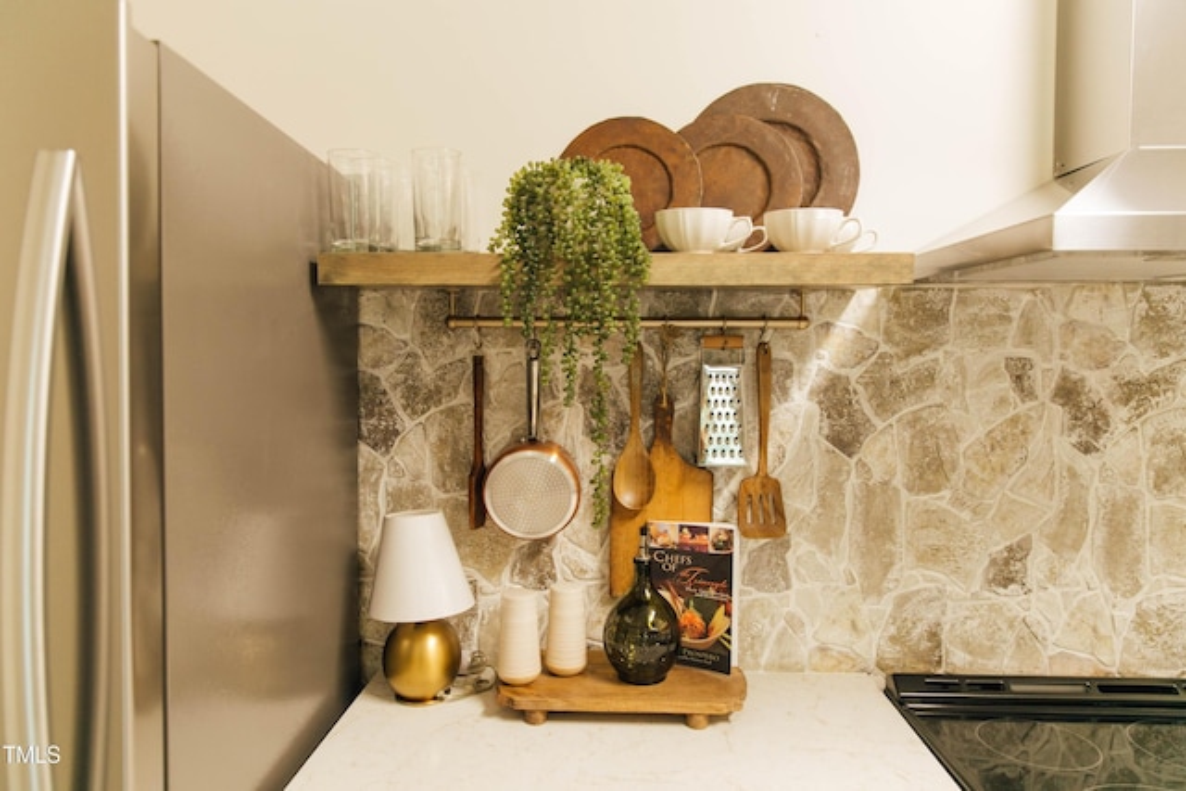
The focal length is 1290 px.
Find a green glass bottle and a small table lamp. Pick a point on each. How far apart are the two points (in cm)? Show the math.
Green glass bottle: at (642, 627), depth: about 206.0 cm
Small table lamp: at (419, 602), depth: about 206.0 cm
Gap in the image plane: about 35.6 cm
Depth gap = 206.0 - 206.0 = 0.0 cm
Total distance = sqrt(gap in the image plane^2 + depth gap^2) = sqrt(35.6^2 + 0.0^2) = 35.6 cm
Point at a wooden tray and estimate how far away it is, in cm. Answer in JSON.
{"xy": [629, 697], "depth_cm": 202.4}
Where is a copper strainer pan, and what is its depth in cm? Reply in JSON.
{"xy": [532, 477], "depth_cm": 219.7}
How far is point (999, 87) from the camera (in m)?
2.21
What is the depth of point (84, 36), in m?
1.45
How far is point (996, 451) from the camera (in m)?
2.22
